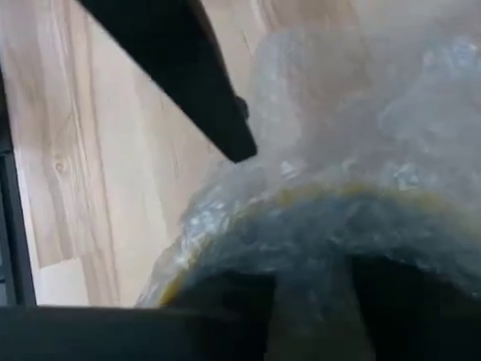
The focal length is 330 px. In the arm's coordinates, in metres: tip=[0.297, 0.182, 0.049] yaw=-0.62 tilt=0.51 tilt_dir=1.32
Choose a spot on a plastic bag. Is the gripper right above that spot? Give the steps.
Plastic bag: at (425, 109)
Spot straight below the gripper: (313, 238)
Offset right in the picture ≈ 0.054 m
Offset up in the picture ≈ 0.067 m
Picture right, in the arm's axes = (cos(yaw), sin(yaw)) = (cos(-0.62), sin(-0.62)) = (0.814, -0.581)
Picture up, in the arm's axes = (-sin(yaw), cos(yaw)) = (0.581, 0.814)
Move = offset right × picture right + offset up × picture up = 0.054 × (0.814, -0.581) + 0.067 × (0.581, 0.814) = (0.083, 0.023) m
Target = tip + move = (0.297, 0.182) + (0.083, 0.023) = (0.380, 0.205) m
Distance to move = √(0.083² + 0.023²) = 0.086 m
Lined up (within 0.02 m)? 0.086 ≥ 0.02, so no
